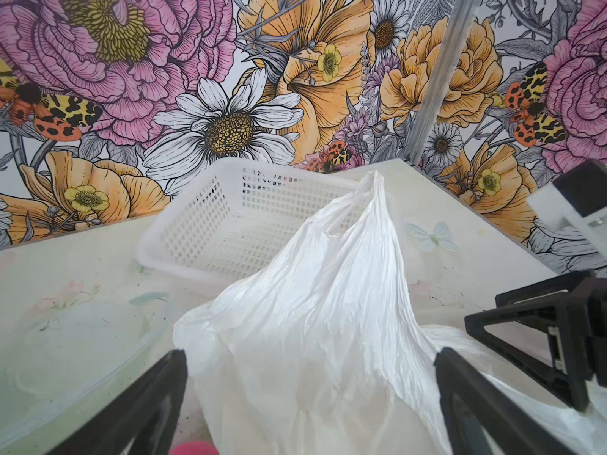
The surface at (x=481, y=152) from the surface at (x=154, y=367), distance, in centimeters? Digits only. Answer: 78.8
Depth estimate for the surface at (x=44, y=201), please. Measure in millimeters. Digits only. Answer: 469
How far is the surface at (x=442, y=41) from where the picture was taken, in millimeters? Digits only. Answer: 621
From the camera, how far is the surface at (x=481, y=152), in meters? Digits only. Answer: 0.640
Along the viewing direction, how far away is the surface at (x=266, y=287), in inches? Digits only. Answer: 8.2
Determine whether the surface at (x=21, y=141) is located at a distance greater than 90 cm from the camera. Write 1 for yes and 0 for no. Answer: 0
